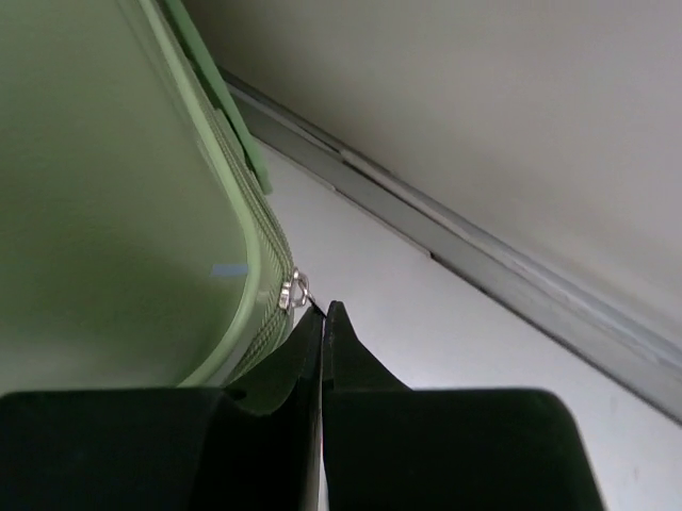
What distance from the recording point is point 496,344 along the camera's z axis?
254mm

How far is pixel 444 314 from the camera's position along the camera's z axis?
0.261 meters

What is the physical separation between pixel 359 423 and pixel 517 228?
0.262 m

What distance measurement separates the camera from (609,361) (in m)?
0.253

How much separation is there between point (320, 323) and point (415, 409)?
91mm

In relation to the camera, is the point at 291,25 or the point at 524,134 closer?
the point at 524,134

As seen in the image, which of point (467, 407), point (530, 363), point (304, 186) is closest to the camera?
point (467, 407)

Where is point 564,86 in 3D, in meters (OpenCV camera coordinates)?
(0.094, -0.073, 0.178)

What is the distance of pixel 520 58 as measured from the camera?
0.181 m

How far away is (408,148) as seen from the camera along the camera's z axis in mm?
277

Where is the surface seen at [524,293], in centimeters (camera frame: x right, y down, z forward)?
(11.7, 2.2, 27.0)

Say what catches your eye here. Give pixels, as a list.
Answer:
- zip slider (293, 290)

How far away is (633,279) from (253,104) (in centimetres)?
28.5

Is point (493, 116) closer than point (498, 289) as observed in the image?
Yes

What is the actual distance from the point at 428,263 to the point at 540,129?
0.348 feet

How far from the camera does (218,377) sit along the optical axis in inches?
4.32

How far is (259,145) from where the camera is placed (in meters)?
0.311

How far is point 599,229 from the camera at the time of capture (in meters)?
0.225
